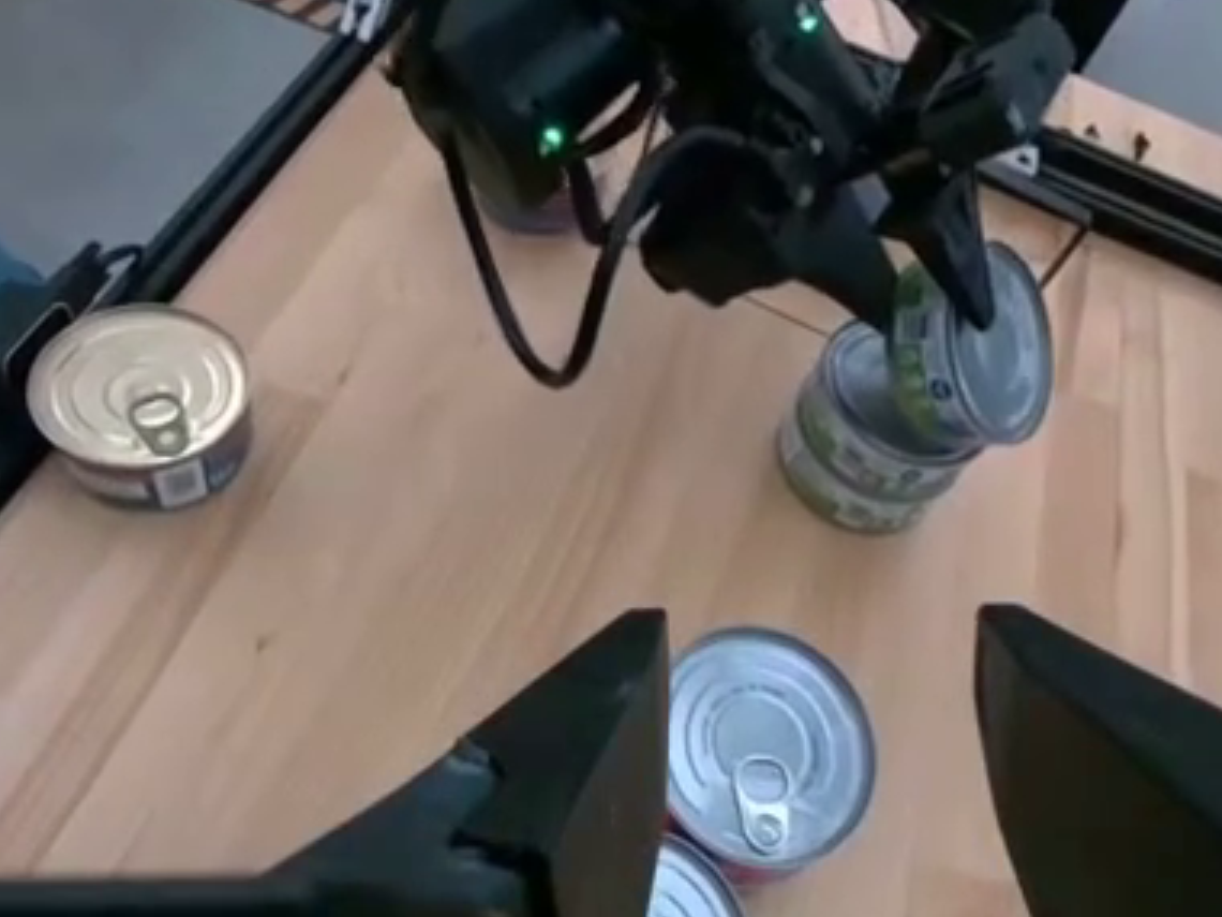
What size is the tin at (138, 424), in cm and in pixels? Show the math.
Real span: about 8.8 cm
Edge pixels: (138, 307), (138, 506)
Apparent span = 506 - 307 = 199 px
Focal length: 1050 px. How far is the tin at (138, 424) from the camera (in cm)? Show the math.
Depth = focal length * real span / apparent span = 1050 * 8.8 / 199 = 46.4 cm
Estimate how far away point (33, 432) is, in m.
0.45
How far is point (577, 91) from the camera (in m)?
0.33
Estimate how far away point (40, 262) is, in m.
1.41
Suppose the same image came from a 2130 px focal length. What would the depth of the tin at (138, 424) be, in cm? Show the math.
Depth = focal length * real span / apparent span = 2130 * 8.8 / 199 = 94.2 cm
